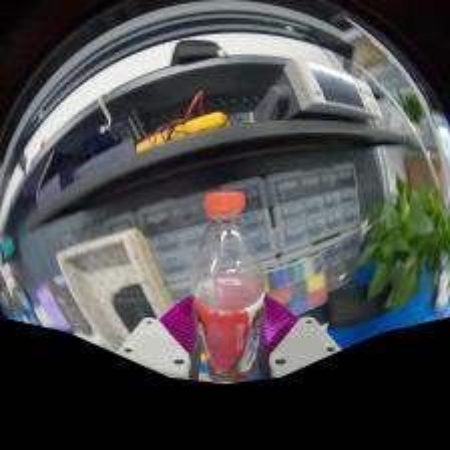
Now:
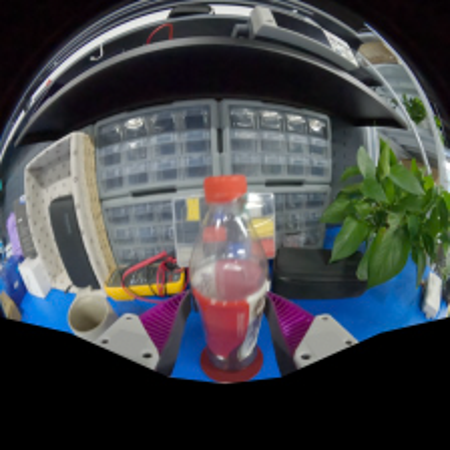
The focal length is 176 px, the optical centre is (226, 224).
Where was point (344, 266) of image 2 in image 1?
[376, 299]
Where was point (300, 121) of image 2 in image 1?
[333, 178]
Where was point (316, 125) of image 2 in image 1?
[345, 176]
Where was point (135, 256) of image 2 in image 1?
hidden
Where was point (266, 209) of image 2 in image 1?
[317, 269]
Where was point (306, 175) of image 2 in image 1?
[341, 226]
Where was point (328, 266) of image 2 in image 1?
[365, 303]
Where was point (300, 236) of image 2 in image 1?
[340, 275]
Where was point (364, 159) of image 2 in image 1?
[389, 210]
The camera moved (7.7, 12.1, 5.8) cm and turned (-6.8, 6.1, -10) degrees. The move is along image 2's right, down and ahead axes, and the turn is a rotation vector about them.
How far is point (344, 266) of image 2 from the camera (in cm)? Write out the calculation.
In image 1: (376, 299)
Lens distortion: too large to triangulate
Depth by eye ~ 26.1 cm
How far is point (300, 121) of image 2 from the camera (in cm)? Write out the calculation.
In image 1: (333, 178)
Lens distortion: too large to triangulate
Depth by eye ~ 32.2 cm
